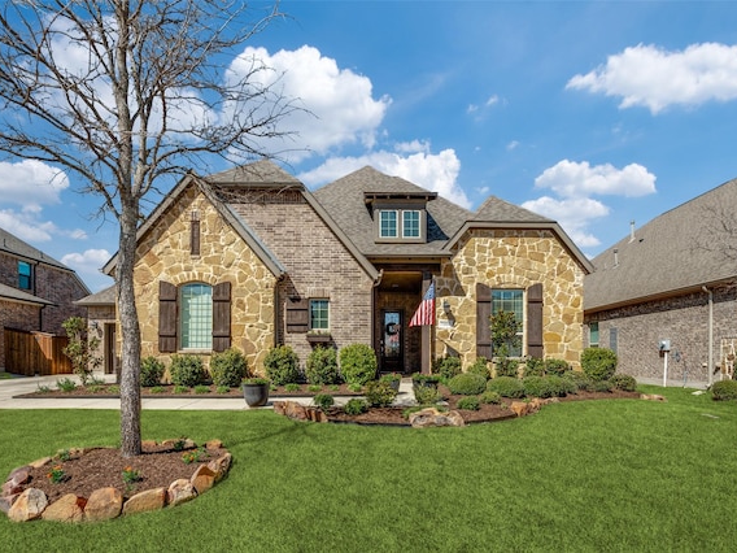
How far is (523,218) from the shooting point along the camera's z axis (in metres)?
15.5

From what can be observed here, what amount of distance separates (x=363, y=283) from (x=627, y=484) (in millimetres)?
10071

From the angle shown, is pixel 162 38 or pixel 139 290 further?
pixel 139 290

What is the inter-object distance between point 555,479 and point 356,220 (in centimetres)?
1266

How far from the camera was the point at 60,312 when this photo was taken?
2666 centimetres

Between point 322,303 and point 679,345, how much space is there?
1429cm

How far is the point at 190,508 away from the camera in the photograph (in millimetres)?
4993

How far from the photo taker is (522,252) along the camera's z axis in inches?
612

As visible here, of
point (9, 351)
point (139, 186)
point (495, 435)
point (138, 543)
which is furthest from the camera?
point (9, 351)

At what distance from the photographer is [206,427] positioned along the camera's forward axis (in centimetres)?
820

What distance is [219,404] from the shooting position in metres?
10.9

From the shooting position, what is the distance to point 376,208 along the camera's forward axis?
15.9 metres

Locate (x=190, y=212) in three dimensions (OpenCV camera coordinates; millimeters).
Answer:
(-5927, -2135, 14035)

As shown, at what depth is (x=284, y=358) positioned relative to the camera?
1339 centimetres

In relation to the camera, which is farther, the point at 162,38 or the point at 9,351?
the point at 9,351

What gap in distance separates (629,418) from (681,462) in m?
2.54

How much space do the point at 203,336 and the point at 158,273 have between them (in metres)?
2.55

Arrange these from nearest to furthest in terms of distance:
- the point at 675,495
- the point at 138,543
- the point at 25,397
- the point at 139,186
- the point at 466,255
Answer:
the point at 138,543 < the point at 675,495 < the point at 139,186 < the point at 25,397 < the point at 466,255

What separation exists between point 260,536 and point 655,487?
5142 millimetres

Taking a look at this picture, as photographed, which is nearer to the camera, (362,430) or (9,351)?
(362,430)

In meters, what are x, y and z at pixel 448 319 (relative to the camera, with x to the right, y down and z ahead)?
(2.96, 1.61, 15.40)

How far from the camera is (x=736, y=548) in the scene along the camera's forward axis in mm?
4186

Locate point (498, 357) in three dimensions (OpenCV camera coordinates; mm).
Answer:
(4489, 2789, 14254)
